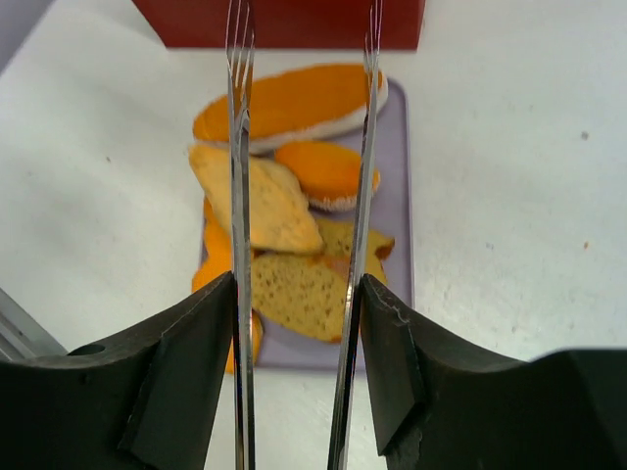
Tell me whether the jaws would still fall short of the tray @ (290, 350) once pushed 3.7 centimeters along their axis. yes
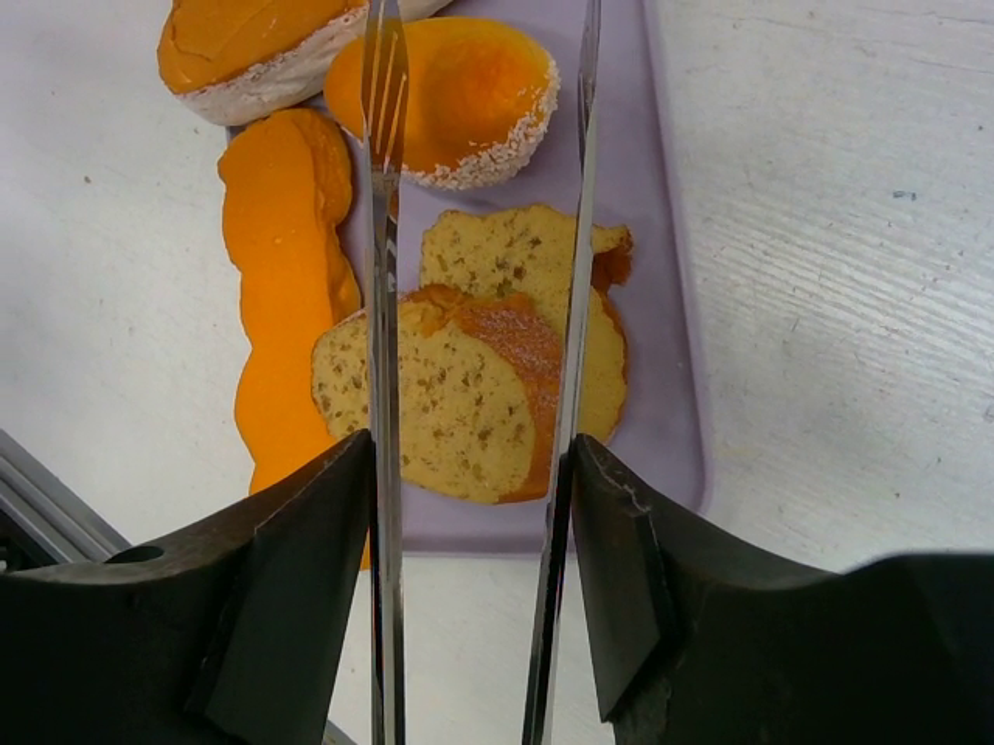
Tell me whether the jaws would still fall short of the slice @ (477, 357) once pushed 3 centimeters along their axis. yes
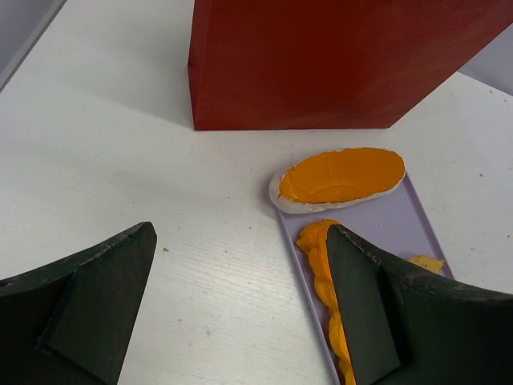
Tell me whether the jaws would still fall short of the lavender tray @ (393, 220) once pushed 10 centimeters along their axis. yes
